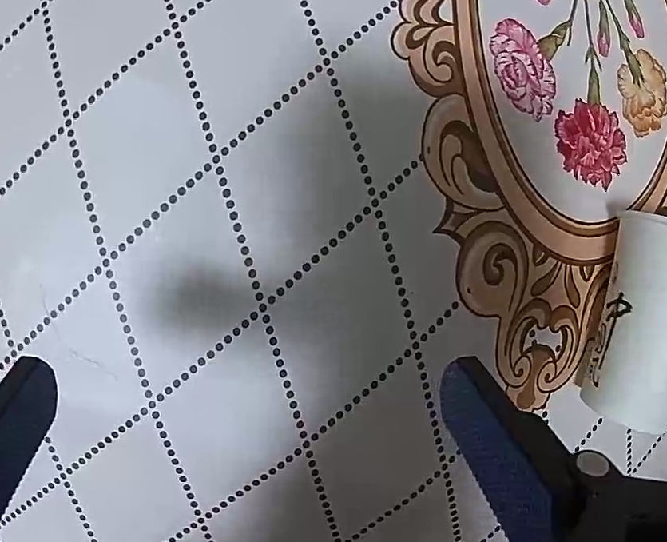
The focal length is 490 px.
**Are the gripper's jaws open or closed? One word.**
Open

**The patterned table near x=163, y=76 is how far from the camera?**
~21.1 centimetres

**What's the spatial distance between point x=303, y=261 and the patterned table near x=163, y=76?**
~11.2 centimetres

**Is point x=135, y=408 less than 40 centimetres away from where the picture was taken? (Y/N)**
Y

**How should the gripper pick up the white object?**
Close the fingers gently around its sides so it isn't crushed.

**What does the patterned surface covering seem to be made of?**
It seems to be made of smooth, slightly shiny plastic or vinyl.

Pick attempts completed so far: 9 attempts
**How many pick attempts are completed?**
9 attempts

